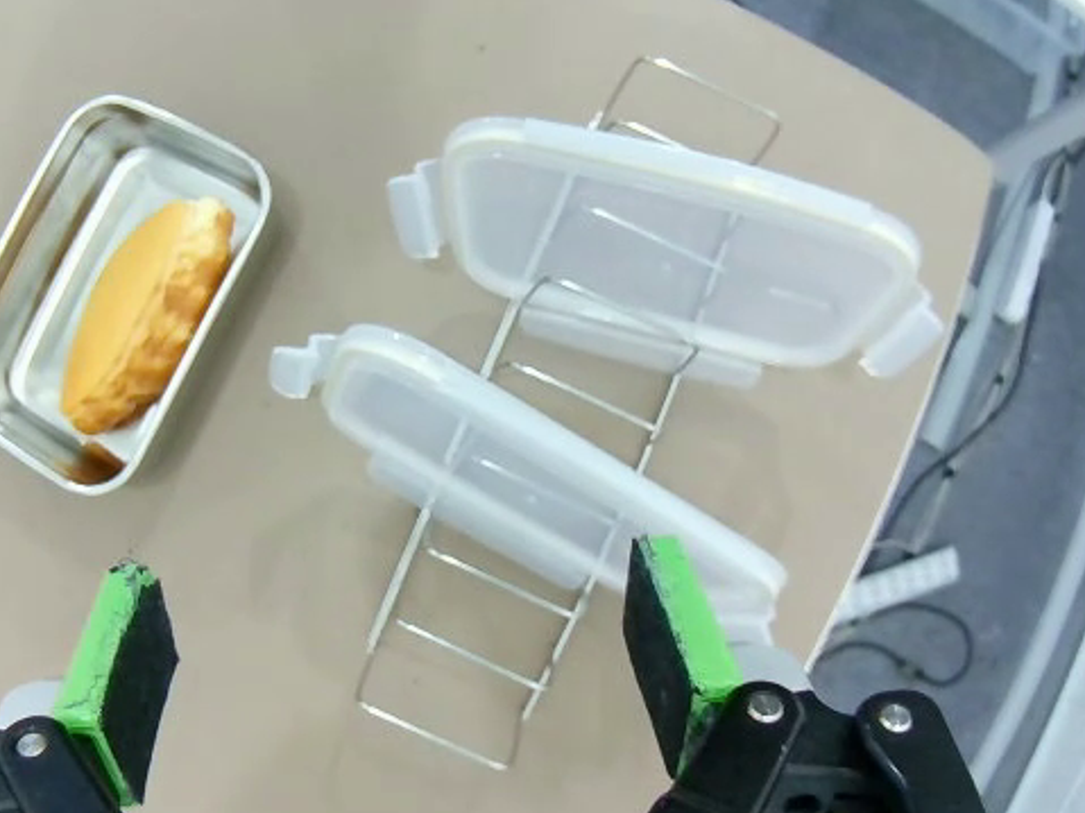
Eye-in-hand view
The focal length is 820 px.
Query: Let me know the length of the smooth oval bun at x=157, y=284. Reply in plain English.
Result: At its longest, the smooth oval bun at x=157, y=284 measures roughly 5.4in.
